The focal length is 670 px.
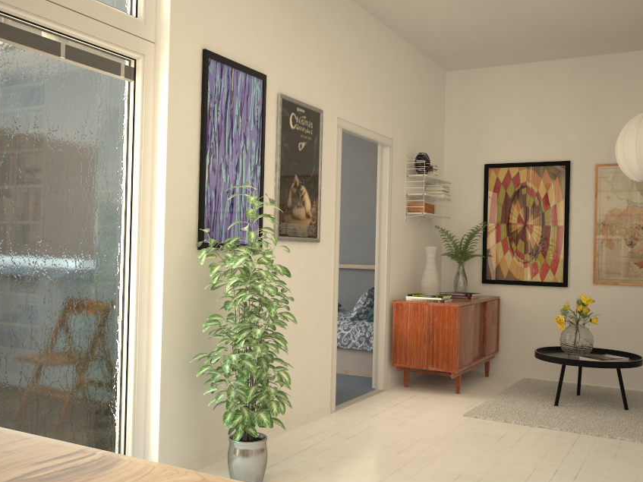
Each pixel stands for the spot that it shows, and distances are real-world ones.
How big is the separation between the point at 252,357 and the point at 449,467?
1299mm

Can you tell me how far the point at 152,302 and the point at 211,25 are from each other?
1425 mm

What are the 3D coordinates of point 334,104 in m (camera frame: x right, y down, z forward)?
(0.09, -0.93, 4.59)

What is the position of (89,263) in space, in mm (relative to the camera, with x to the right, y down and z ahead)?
(-998, 98, 2916)

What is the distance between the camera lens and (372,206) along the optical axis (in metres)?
6.96

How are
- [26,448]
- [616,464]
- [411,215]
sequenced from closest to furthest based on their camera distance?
[26,448]
[616,464]
[411,215]

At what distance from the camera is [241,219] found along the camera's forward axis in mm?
3642

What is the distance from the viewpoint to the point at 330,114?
4.54 metres

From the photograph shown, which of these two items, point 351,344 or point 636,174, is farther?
point 351,344

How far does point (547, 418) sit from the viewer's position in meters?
4.53

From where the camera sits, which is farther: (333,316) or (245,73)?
(333,316)

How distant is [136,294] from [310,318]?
4.87 ft

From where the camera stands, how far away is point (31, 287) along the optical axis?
2662mm

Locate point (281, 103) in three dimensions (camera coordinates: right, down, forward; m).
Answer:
(-0.24, -0.81, 3.97)

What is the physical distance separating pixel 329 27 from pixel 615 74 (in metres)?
2.85

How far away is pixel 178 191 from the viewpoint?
127 inches

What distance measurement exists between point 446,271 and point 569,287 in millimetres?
1159

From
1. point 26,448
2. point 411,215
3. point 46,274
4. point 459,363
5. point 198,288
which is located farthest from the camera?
point 411,215

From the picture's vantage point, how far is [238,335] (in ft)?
9.91

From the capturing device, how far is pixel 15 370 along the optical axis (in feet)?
8.55

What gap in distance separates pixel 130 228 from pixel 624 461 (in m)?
2.89

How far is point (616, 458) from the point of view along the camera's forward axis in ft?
12.2

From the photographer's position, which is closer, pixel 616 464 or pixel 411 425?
pixel 616 464
